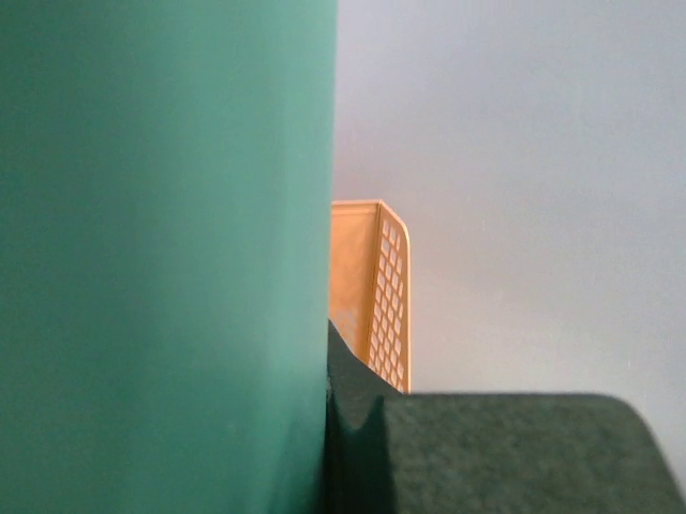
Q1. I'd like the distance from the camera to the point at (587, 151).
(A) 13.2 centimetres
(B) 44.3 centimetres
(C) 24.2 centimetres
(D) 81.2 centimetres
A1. (B)

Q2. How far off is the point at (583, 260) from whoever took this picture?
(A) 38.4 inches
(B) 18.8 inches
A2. (B)

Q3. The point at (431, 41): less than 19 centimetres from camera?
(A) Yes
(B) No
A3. (B)

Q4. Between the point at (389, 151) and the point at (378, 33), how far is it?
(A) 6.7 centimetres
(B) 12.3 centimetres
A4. (B)

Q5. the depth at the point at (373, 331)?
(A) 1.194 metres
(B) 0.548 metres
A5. (B)

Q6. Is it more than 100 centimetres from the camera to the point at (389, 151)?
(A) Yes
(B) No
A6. (B)

